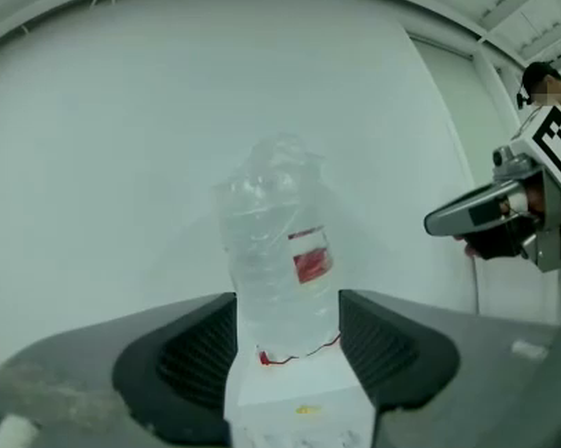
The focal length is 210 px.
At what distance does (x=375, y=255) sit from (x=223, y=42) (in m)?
1.192

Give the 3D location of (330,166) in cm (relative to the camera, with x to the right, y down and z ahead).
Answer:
(20.1, -22.9, 79.9)

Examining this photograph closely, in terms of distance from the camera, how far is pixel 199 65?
0.713 m

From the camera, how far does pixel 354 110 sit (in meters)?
0.834

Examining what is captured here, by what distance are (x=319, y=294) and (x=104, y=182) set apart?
831 millimetres

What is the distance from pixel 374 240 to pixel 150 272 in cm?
85.5

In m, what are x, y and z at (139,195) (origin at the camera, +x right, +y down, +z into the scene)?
(-0.513, -0.090, 0.671)

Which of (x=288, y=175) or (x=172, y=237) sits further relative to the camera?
(x=172, y=237)

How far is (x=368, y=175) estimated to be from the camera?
0.830 meters

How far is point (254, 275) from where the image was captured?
16.22 inches

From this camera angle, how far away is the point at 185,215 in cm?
70.0

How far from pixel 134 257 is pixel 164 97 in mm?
642

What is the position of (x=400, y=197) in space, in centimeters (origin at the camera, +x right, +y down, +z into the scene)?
(53.9, -10.3, 85.6)

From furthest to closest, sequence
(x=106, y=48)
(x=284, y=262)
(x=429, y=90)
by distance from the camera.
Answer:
1. (x=429, y=90)
2. (x=106, y=48)
3. (x=284, y=262)

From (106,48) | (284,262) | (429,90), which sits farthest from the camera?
(429,90)

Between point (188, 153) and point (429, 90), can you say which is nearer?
point (188, 153)

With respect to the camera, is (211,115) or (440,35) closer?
(211,115)

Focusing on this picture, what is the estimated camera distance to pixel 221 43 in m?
0.730

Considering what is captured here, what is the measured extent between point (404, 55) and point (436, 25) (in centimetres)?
81.3

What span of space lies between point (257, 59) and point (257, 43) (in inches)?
4.56

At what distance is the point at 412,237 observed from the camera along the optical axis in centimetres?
86.0

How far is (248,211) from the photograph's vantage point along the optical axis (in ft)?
1.326

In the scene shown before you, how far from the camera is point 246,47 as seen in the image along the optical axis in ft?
2.464
